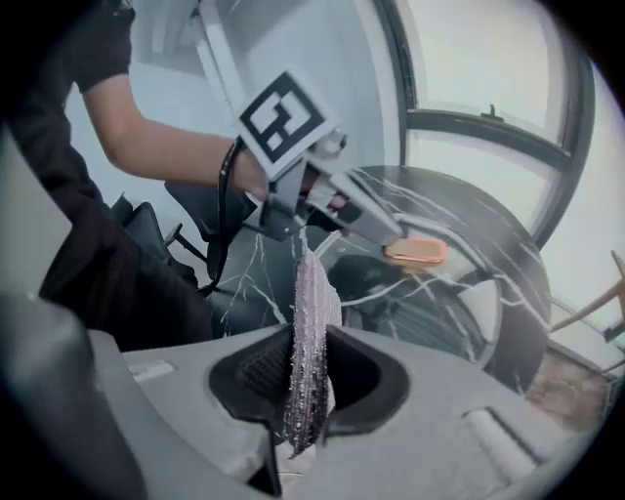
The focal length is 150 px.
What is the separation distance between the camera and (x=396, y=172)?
0.464m

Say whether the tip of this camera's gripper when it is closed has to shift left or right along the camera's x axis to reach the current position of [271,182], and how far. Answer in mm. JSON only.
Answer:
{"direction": "left", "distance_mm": 28}

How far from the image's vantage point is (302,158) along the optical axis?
0.097 meters

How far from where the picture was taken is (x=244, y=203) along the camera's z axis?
973mm

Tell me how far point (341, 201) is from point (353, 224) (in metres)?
0.027

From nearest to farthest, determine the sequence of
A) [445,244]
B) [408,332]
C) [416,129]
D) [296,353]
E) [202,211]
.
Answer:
[296,353]
[408,332]
[445,244]
[416,129]
[202,211]

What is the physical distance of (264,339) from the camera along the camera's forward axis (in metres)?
0.073

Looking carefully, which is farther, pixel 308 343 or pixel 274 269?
pixel 274 269

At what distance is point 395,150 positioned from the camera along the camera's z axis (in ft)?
1.925

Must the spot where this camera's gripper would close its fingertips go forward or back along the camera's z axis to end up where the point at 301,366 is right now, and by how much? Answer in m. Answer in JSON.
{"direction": "back", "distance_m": 0.033}

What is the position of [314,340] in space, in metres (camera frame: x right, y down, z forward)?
(0.000, 0.058, 0.085)

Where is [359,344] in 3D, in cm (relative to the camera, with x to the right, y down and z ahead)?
(2.5, 5.2, 7.0)

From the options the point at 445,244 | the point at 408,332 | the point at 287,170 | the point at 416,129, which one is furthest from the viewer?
the point at 416,129

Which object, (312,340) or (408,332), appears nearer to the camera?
(312,340)

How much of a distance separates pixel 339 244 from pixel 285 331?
21.6 centimetres

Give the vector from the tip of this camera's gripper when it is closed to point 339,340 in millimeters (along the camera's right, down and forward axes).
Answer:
(22, 2, -26)

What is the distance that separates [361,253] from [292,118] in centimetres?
22.1

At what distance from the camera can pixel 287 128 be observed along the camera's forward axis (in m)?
0.083

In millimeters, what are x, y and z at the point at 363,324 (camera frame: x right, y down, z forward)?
(63, 97, 172)

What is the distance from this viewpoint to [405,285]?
7.50 inches

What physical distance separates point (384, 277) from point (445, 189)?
369 mm

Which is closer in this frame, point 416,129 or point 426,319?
point 426,319

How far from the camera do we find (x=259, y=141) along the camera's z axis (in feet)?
0.299

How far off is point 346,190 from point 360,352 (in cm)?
11.7

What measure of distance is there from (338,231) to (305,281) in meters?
0.215

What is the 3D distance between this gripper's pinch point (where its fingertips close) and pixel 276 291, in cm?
14.7

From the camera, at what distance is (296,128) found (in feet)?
0.272
